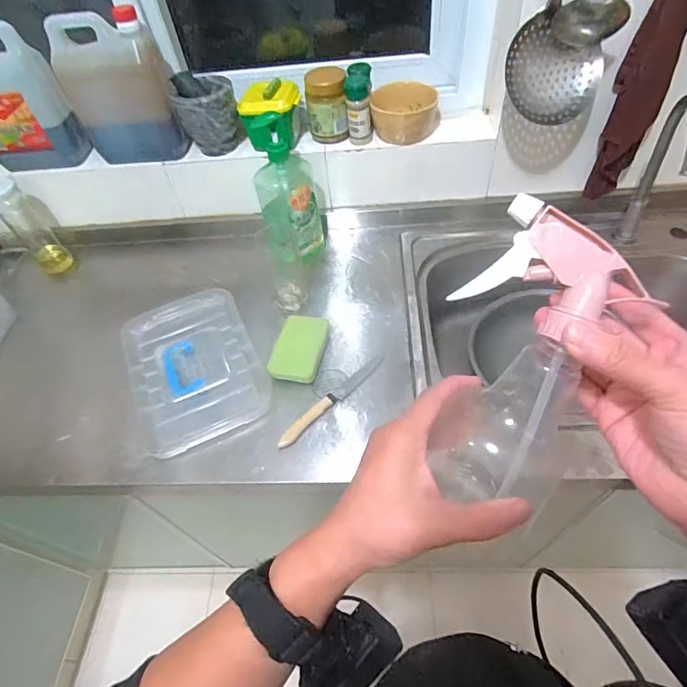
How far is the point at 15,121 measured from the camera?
77.0cm

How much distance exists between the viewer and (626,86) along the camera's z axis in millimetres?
678

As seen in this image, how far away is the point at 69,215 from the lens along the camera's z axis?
39.32 inches

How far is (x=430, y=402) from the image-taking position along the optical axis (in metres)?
0.287

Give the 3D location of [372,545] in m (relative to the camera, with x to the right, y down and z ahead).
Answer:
(0.017, 0.115, 0.254)

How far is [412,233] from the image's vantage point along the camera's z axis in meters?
0.893

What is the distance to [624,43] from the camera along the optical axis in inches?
25.29

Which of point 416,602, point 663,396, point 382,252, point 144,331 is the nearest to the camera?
point 663,396

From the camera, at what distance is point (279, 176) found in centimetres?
74.7

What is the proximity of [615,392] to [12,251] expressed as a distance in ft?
3.820

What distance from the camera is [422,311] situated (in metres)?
0.765

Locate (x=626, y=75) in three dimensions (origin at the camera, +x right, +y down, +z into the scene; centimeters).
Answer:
(42.6, -40.4, 67.1)

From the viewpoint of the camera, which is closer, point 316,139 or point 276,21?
point 316,139

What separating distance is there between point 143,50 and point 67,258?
451mm

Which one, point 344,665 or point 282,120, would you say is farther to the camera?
point 282,120

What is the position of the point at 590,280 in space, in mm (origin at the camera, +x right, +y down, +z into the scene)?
(132, -34, 239)

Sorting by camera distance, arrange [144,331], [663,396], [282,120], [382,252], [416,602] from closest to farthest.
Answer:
1. [663,396]
2. [282,120]
3. [144,331]
4. [382,252]
5. [416,602]

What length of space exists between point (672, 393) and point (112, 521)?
4.555 feet

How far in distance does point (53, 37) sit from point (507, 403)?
2.873 ft

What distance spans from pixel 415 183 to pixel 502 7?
0.305 metres

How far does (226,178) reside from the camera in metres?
1.018

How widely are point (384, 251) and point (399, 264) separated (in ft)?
0.171

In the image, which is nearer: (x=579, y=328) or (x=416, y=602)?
(x=579, y=328)
